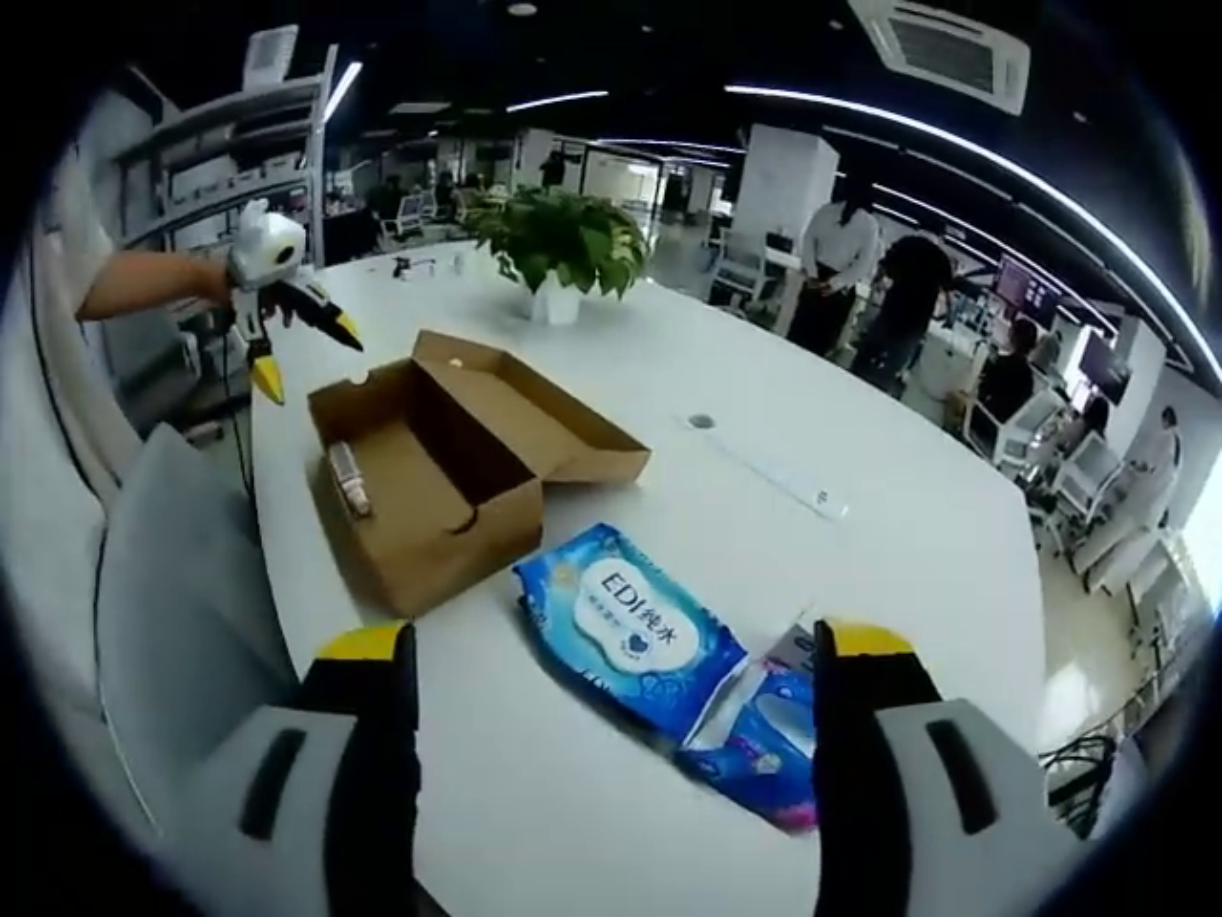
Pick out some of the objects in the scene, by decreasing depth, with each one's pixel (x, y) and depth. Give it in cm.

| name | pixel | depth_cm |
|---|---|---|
| white office chair | [739, 266] | 300.6 |
| green potted plant | [558, 243] | 69.3 |
| brown cardboard box | [455, 444] | 42.9 |
| blue wet wipes pack | [594, 600] | 29.8 |

